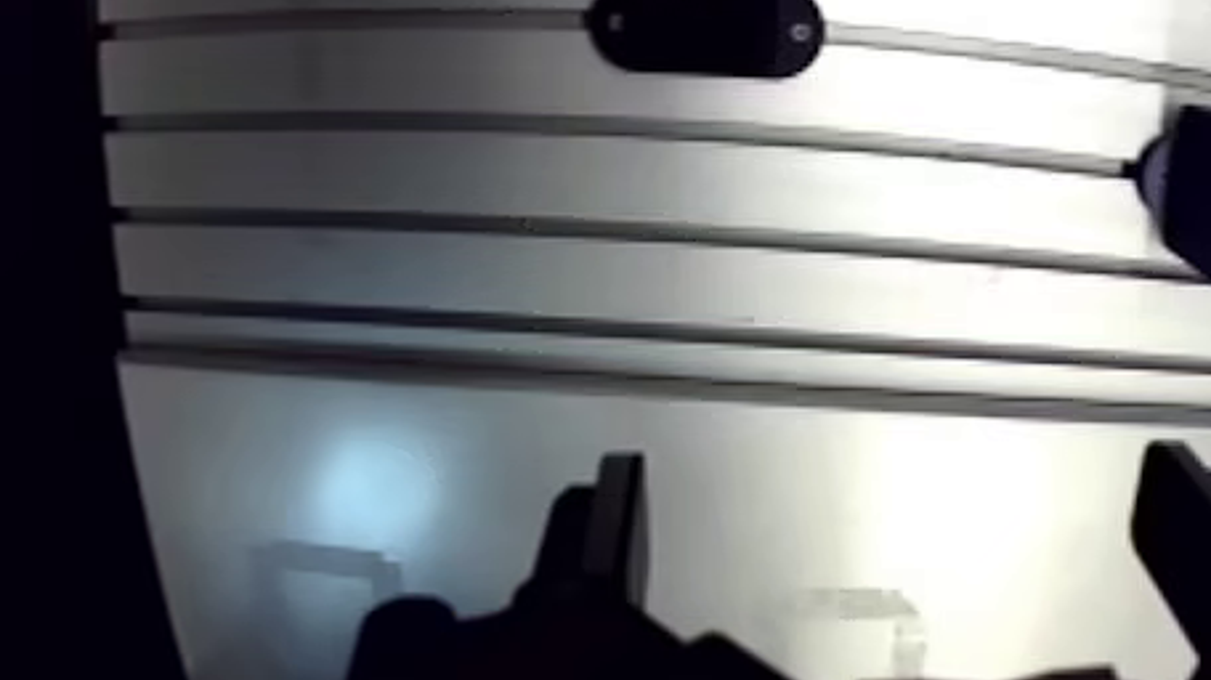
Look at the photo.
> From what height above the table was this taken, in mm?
471
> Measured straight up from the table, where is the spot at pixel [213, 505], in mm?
0
